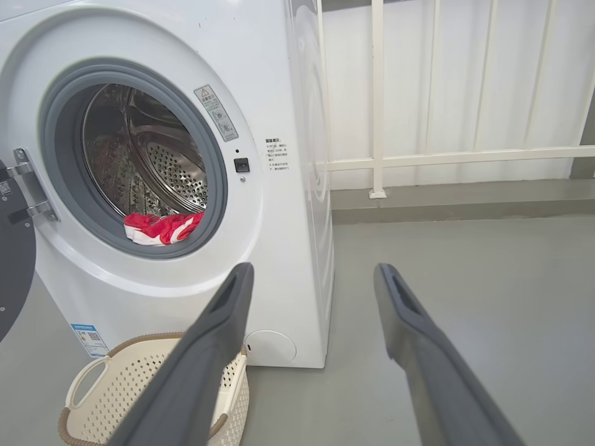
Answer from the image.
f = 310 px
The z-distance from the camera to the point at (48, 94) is 0.440 meters.
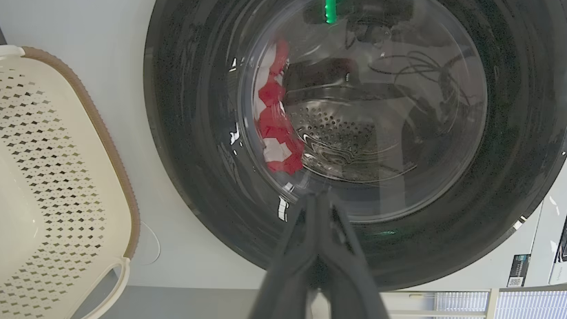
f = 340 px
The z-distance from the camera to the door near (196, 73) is 0.360 meters.
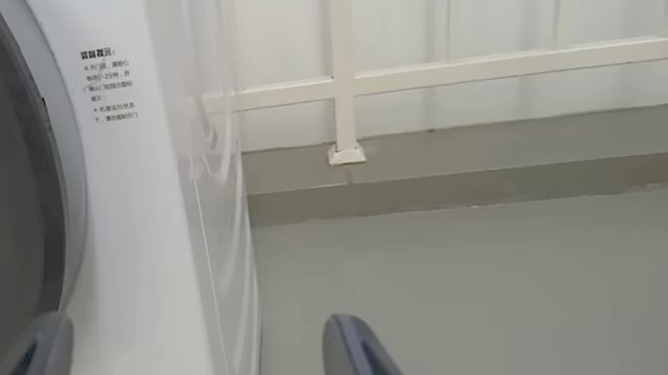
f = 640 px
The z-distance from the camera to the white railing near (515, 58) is 1.124 meters.
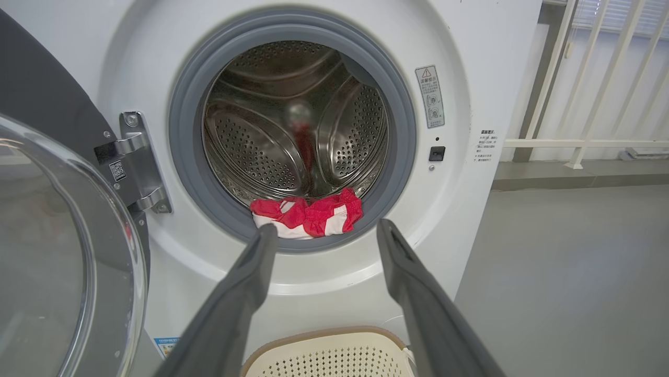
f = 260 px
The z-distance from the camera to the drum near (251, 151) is 0.622 meters.
